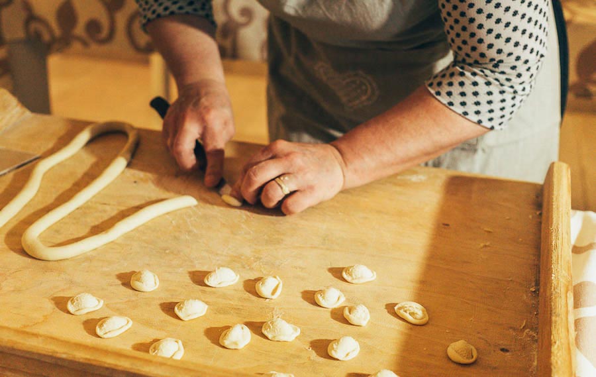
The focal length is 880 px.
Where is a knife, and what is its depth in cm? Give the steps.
Pixel: (198, 146)
Opposite edges: (154, 98), (228, 193)
Span in pixels = √((228 − 154)² + (193 − 98)²) = 120 px
Physical span ≈ 16.4 cm
Distance from the camera = focal length × physical span ÷ span in pixels = 880 × 16.4 ÷ 120 = 120.3 cm
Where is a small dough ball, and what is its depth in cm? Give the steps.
Pixel: (280, 330)
Opposite edges: (262, 327), (299, 334)
Span in pixels = √((299 − 262)² + (334 − 327)²) = 38 px
Physical span ≈ 3.8 cm
Distance from the camera = focal length × physical span ÷ span in pixels = 880 × 3.8 ÷ 38 = 88.0 cm
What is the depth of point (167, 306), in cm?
92.9
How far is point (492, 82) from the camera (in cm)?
105.2
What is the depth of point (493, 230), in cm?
106.5
